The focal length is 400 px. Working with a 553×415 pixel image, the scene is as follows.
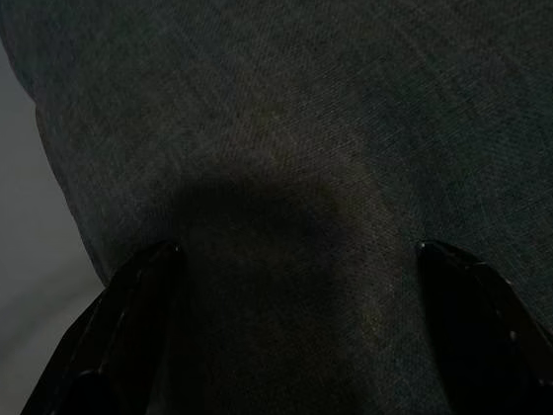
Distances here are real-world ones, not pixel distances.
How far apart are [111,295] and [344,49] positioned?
3.56 inches

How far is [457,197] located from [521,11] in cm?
5.8

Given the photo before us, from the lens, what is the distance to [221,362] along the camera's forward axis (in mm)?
98

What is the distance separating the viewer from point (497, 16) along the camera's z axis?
0.115 meters

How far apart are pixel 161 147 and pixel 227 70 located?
2.9 centimetres

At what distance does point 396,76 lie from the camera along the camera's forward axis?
0.111 m

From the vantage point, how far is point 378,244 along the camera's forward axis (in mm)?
103

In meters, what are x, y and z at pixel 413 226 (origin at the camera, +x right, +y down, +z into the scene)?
(0.036, 0.005, 0.105)

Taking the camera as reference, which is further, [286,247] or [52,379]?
[286,247]

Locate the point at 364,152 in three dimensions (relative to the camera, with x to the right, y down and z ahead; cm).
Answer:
(2.3, -1.5, 10.7)

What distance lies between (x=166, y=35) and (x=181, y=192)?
53 mm

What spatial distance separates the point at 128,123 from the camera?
11.5 centimetres

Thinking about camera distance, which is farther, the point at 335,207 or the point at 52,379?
the point at 335,207

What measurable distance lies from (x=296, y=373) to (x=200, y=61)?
0.089 meters

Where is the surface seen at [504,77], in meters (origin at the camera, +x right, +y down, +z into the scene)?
(0.062, -0.035, 0.110)

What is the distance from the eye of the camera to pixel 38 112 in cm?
13.7

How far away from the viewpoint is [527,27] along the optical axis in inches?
4.49

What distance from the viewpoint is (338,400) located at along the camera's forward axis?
94mm

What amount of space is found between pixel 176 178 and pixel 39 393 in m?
0.056

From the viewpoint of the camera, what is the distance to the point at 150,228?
4.13 inches
